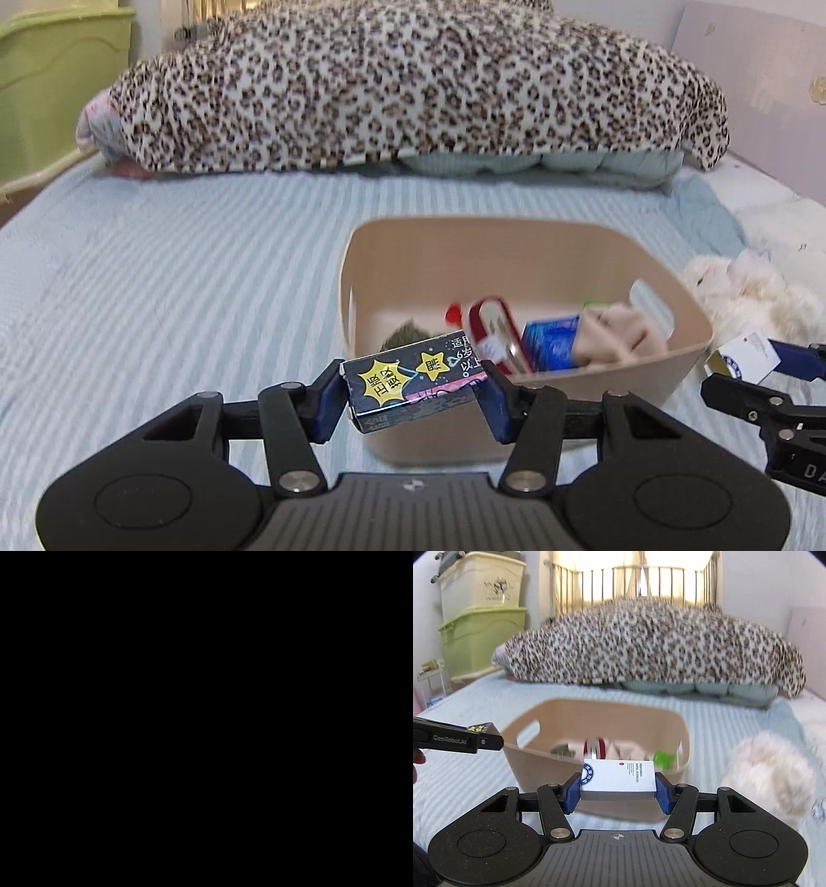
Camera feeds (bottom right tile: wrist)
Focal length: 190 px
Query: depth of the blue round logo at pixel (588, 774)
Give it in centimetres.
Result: 13.0 cm from the camera.
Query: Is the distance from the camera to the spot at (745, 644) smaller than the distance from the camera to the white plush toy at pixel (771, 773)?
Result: No
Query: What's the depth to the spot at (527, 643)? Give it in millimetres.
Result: Somewhere near 824 mm.
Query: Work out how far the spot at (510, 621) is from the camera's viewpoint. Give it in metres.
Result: The depth is 1.133 m.
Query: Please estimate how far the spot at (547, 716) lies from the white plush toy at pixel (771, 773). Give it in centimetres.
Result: Close to 44.2 cm.
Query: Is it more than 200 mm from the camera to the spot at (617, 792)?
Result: No
